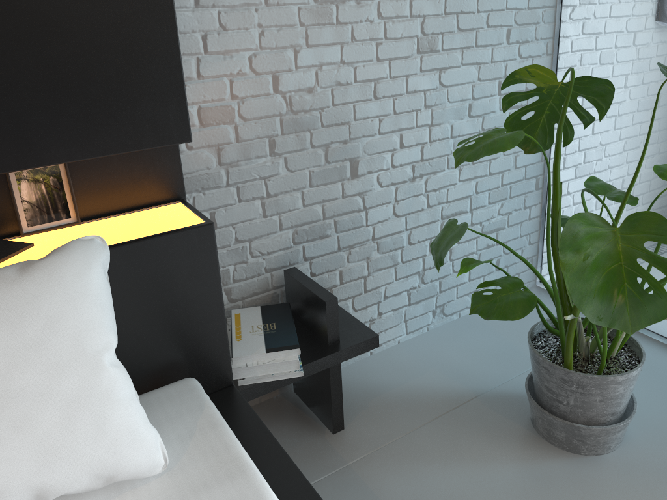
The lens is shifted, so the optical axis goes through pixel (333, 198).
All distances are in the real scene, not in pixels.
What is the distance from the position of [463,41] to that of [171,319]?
1322mm

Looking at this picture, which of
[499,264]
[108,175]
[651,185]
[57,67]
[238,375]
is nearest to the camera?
[57,67]

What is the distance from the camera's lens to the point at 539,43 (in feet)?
7.12

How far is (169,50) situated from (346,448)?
1196 mm

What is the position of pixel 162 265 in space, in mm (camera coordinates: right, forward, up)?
(-375, 1262, -146)

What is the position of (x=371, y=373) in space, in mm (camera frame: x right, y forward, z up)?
(133, 2003, -609)

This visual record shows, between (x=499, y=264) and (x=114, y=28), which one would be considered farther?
(x=499, y=264)

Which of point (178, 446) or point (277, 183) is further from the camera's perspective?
point (277, 183)

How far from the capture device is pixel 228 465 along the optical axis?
1.05 m

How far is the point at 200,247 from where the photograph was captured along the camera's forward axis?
4.27ft

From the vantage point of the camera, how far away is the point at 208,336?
1.37m

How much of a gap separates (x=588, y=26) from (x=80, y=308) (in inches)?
75.6

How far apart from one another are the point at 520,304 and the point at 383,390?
0.59 metres

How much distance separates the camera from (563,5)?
215 cm

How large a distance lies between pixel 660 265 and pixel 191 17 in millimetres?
1187

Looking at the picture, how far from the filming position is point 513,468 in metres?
1.57

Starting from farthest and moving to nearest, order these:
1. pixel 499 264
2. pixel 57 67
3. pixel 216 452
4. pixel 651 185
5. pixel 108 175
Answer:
pixel 499 264, pixel 651 185, pixel 108 175, pixel 57 67, pixel 216 452

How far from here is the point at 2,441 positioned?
2.89 feet

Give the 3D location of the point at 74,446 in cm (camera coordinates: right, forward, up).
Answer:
(-42, 92, -40)

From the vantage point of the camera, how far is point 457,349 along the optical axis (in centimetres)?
212

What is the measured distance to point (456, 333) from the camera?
7.27ft

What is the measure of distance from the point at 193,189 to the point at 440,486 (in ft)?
3.39
